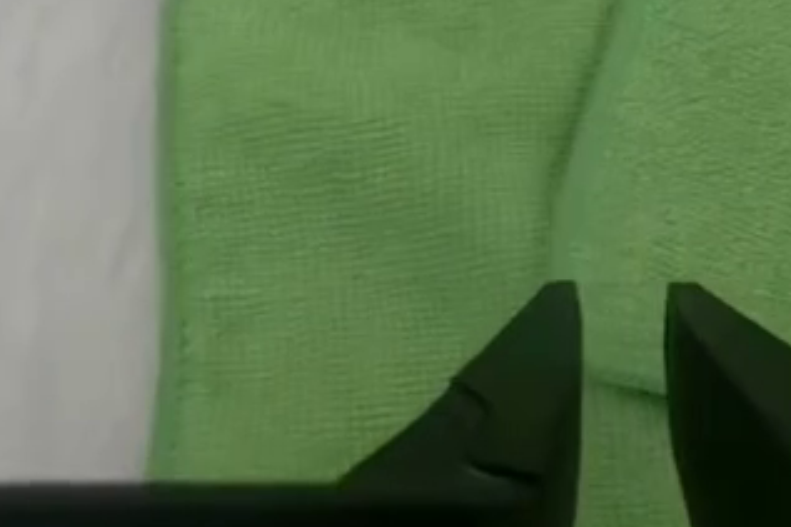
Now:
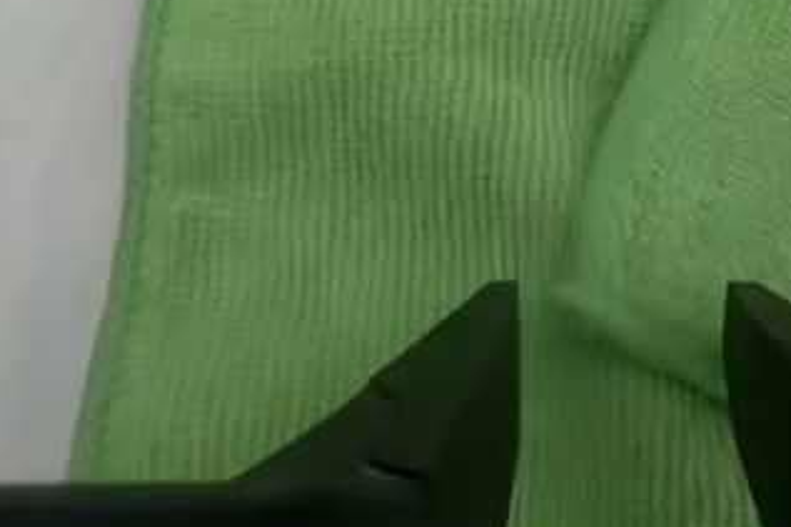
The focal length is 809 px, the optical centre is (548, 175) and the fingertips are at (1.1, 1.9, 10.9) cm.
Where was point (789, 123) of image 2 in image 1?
[717, 163]
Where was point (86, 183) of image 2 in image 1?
[92, 271]
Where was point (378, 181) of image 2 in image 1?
[372, 246]
